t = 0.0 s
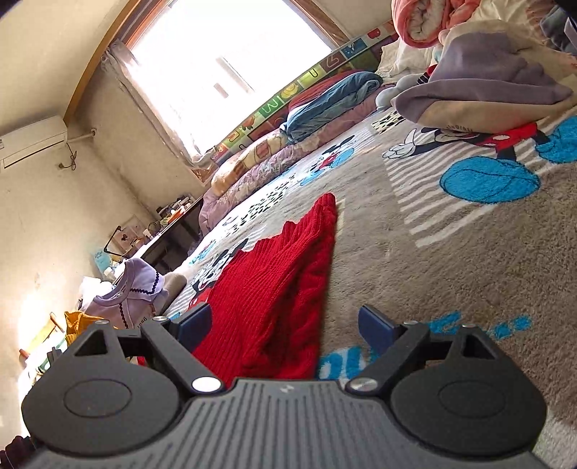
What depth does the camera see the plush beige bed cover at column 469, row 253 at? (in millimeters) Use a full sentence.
The estimated depth of the plush beige bed cover at column 469, row 253 from the camera is 161 mm.

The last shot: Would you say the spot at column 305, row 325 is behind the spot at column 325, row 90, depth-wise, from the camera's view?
No

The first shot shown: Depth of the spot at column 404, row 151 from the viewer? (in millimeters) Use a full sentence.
The camera depth at the spot at column 404, row 151 is 413 mm.

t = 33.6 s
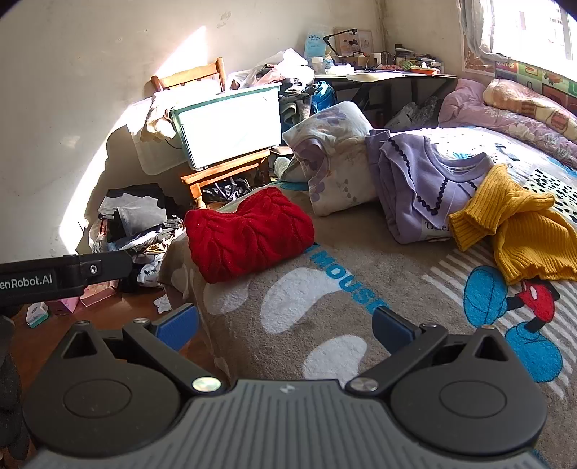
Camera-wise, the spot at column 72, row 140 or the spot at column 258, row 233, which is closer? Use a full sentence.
The spot at column 72, row 140 and the spot at column 258, row 233 differ in depth, and the closer of them is the spot at column 258, row 233.

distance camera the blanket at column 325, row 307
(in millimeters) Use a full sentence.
From the viewpoint of this photo, the blanket at column 325, row 307 is 379 mm away.

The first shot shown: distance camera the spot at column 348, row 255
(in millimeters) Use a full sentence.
The distance from the camera to the spot at column 348, row 255 is 285 mm.

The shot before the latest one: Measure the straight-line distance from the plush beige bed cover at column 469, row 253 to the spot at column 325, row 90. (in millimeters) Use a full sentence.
Going straight from the plush beige bed cover at column 469, row 253 to the spot at column 325, row 90 covers 1500 mm.

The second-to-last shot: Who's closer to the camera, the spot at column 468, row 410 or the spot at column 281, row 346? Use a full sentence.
Between the spot at column 468, row 410 and the spot at column 281, row 346, the lens is nearest to the spot at column 468, row 410.

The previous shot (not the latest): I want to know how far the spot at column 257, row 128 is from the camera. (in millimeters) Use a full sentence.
The range from the camera to the spot at column 257, row 128 is 1736 mm.

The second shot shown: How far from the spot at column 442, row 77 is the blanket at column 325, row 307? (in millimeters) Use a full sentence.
Measured point to point, the blanket at column 325, row 307 and the spot at column 442, row 77 are 1732 mm apart.

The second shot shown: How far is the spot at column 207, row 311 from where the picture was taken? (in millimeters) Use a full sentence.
The camera depth at the spot at column 207, row 311 is 444 mm.

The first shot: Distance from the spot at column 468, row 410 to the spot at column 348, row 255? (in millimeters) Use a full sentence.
The spot at column 468, row 410 lies at a distance from the spot at column 348, row 255 of about 247 mm.

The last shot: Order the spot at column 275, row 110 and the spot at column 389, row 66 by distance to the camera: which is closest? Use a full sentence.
Looking at the spot at column 275, row 110 and the spot at column 389, row 66, what sits nearer the lens is the spot at column 275, row 110.

